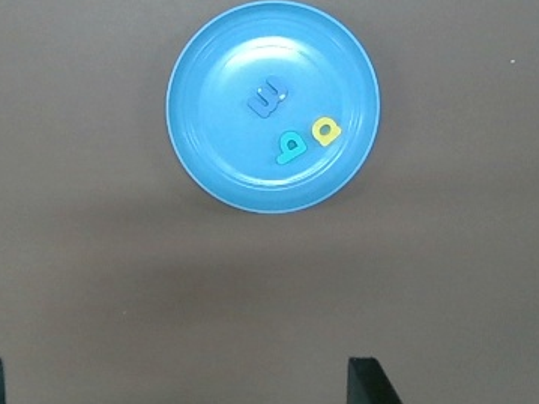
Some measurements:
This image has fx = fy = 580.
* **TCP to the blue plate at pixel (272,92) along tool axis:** 40 cm
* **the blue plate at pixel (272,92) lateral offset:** right: 6 cm
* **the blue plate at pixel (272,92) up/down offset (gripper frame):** up: 8 cm
